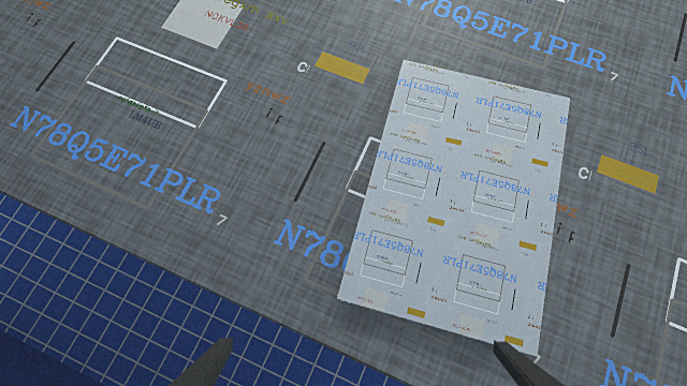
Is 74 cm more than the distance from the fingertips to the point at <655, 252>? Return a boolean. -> true
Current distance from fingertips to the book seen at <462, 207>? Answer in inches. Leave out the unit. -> 9.0
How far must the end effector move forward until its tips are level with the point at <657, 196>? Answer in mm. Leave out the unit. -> 220
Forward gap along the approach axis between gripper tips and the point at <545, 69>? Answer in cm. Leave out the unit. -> 27.6
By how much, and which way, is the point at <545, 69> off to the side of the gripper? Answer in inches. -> right 7.6
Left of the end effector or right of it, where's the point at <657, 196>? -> right
